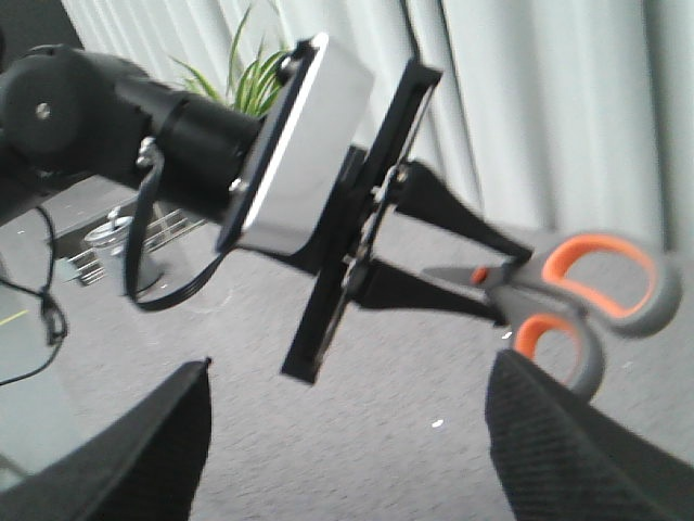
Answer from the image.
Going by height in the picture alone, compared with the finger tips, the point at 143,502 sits lower.
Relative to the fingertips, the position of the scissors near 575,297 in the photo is higher.
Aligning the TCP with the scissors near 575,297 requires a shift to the right.
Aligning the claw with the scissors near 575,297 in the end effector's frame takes 97 mm to the right and 29 mm down.
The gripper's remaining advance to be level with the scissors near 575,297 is 107 mm.
